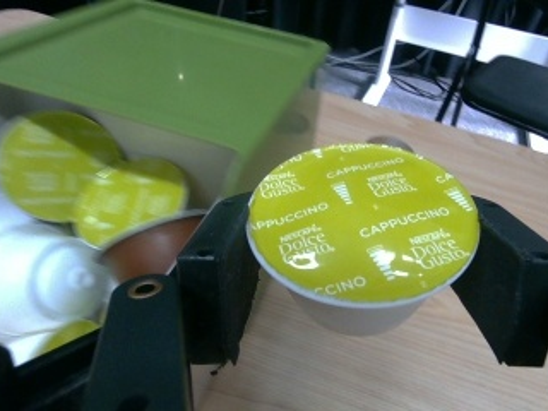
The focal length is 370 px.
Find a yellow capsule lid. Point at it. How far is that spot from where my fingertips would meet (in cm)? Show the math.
Where the fingertips would meet: pixel (345, 226), depth: about 11.2 cm
Yellow capsule lid: pixel (134, 194), depth: about 18.0 cm
Forward = object depth - fingertip depth = 18.0 - 11.2 = 6.8 cm
Right of the fingertips: about -9.7 cm
Down from the fingertips: about -1.2 cm
Straight-line distance = sqrt(forward^2 + right^2 + down^2) = sqrt(6.8^2 + (-9.7)^2 + (-1.2)^2) = 11.9 cm
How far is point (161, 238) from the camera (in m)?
0.143
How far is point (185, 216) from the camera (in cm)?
14.8
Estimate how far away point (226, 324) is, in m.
0.071
